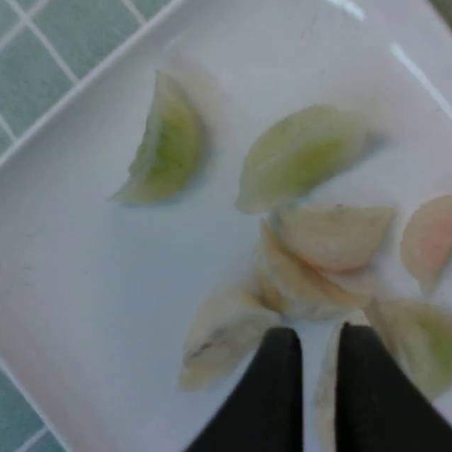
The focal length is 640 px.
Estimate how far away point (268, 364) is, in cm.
9.9
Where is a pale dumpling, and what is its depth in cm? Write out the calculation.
Location: (331, 235)
Endpoints: (280, 238), (383, 238)
Span in the image = 383 − 280 = 103 px
Actual span ≈ 4.6 cm
Depth = focal length × actual span / span in the image = 640 × 4.6 / 103 = 28.6 cm
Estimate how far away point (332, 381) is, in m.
0.290
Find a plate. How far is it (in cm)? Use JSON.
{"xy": [81, 274], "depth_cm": 32.5}
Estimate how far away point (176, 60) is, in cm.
30.2
